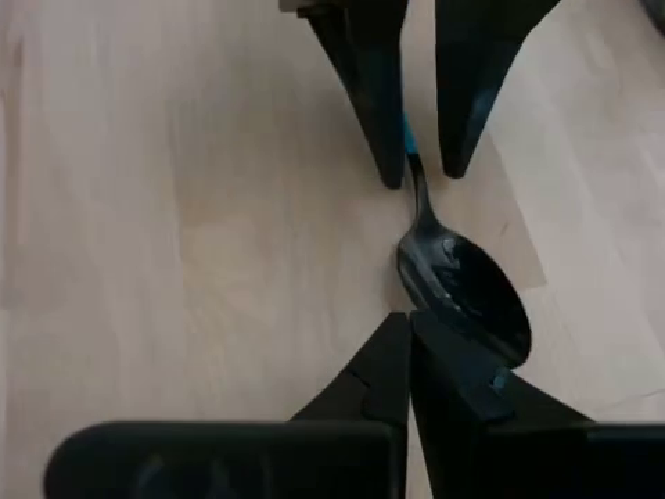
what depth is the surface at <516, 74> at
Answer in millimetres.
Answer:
231
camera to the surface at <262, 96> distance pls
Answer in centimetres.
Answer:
18.6
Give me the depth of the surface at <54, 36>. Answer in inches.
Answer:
6.9
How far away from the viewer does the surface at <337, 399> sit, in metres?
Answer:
0.063
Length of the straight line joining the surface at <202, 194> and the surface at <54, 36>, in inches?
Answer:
3.4
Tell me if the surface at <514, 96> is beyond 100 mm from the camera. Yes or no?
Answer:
yes
